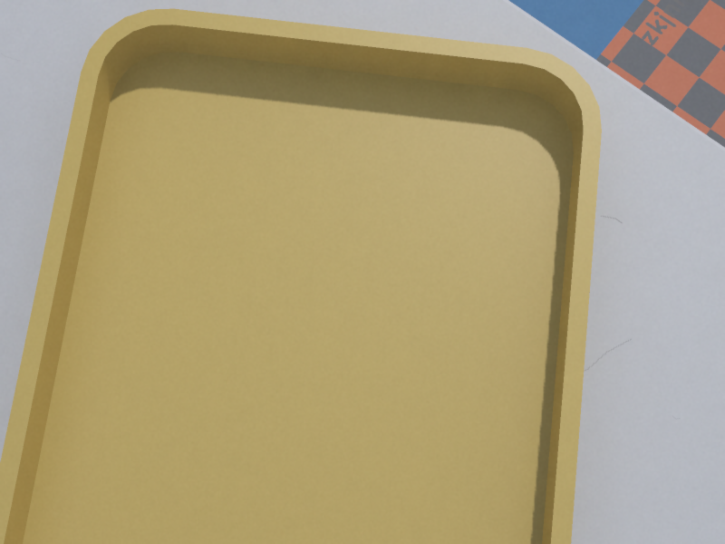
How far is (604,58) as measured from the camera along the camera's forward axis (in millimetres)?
1096

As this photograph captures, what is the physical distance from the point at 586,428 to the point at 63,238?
14.0 cm

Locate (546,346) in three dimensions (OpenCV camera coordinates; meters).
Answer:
(0.047, 0.019, 0.319)

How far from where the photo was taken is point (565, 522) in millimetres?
291

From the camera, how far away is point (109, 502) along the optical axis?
30.8 cm

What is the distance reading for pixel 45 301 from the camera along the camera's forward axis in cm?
30.7

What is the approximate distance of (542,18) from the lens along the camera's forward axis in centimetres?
110.7

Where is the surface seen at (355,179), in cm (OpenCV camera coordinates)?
(-0.2, -2.5, 33.3)

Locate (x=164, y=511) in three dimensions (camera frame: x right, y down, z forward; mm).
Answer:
(-49, 59, 308)

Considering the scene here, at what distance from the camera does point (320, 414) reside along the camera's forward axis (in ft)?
1.031

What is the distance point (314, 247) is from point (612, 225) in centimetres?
7.9

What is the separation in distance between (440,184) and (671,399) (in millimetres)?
82

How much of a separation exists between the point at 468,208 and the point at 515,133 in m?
0.025

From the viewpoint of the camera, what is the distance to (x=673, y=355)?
32.2 centimetres

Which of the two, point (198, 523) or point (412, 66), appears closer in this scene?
point (198, 523)

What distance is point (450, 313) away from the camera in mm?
322

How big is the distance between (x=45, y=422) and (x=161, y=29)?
107mm

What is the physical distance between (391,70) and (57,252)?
0.101 meters

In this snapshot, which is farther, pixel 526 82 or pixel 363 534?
pixel 526 82

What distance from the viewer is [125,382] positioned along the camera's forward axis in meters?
0.317
